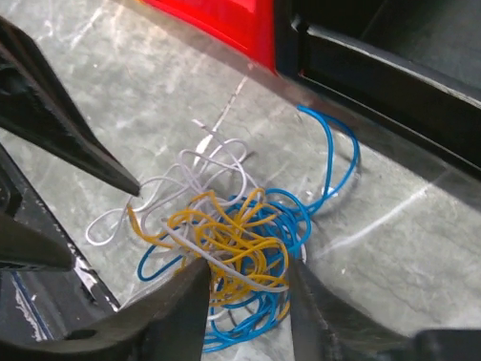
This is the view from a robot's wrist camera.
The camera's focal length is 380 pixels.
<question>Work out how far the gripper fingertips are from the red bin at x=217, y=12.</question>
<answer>Around 4.9in, I'd say.</answer>
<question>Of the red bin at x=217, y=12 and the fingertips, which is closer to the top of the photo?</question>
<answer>The red bin at x=217, y=12 is nearer the top of the photo than the fingertips.</answer>
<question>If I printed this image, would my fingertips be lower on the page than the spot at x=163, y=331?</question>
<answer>No.</answer>
